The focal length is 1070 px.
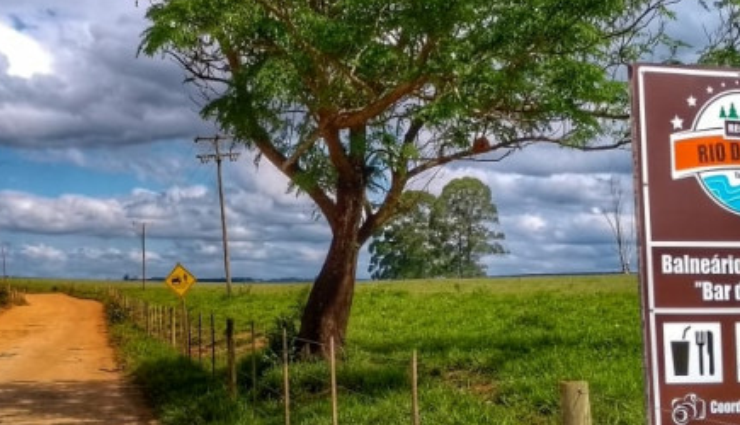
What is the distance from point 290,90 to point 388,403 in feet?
17.9

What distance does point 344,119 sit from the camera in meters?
16.5

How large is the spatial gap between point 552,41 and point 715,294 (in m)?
9.51

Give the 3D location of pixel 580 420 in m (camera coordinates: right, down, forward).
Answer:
(0.98, 0.97, 5.02)

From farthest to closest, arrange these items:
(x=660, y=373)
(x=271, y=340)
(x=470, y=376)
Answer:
(x=271, y=340) > (x=470, y=376) > (x=660, y=373)

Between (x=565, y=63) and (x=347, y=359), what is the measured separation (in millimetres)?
7131

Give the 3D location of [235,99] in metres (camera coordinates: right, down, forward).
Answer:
(-2.21, -1.86, 17.51)

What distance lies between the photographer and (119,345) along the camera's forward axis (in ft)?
108

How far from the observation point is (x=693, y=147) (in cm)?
480

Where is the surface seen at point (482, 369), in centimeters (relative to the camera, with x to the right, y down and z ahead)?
(181, 254, 1738)

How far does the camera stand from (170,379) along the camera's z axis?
802 inches

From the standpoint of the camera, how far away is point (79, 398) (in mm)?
19437

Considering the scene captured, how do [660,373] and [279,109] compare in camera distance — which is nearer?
[660,373]

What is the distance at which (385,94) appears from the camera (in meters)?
15.5

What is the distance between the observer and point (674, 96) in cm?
479

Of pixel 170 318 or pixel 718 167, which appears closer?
pixel 718 167

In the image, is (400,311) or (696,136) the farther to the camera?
(400,311)

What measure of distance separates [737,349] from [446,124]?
39.3ft

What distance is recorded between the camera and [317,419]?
527 inches

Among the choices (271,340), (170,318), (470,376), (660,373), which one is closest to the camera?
(660,373)

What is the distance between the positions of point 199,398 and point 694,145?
41.5 ft

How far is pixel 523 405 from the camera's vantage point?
45.6 ft

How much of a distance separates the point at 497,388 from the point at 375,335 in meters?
10.1
